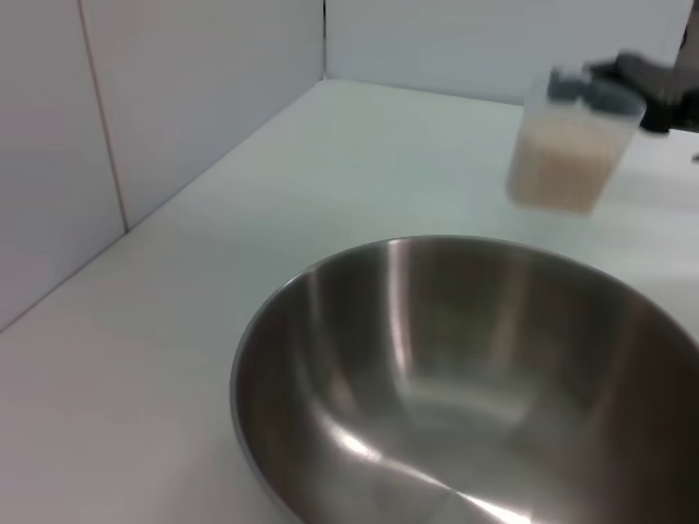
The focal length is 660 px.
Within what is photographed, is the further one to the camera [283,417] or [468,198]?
[468,198]

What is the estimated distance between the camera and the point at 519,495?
1.146 feet

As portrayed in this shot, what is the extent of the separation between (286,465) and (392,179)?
353 mm

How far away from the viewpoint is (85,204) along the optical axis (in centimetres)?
49.7

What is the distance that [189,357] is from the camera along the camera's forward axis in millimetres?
434

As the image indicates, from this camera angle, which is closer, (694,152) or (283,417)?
(283,417)

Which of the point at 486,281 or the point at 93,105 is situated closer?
the point at 486,281

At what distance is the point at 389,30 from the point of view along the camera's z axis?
2.562 ft

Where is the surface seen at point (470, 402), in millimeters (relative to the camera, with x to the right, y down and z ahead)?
(76, 81, 394)

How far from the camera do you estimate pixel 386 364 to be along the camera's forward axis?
0.395m

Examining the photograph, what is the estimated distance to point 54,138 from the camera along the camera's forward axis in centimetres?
45.3

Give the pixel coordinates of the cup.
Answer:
(565, 153)

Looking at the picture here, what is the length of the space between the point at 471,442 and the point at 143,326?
23.1 cm

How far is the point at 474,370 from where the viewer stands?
40.1cm

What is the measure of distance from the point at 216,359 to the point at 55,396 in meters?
0.097

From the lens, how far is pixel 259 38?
669 millimetres

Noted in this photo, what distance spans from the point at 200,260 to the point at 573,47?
470mm

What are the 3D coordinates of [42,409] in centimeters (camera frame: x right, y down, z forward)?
(-17.8, 8.6, 39.8)
